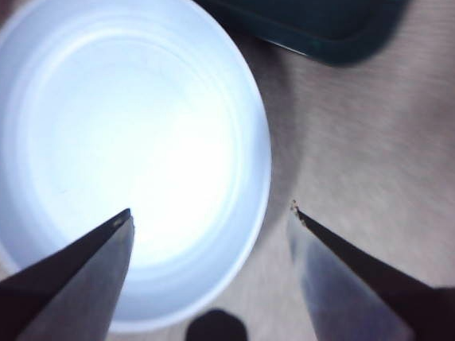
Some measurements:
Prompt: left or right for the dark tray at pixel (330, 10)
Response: Right.

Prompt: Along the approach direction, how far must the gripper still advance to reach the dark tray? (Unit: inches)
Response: 3.2 in.

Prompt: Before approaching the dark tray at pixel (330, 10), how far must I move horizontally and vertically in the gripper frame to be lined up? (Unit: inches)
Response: Right: 2.4 in / up: 2.8 in.

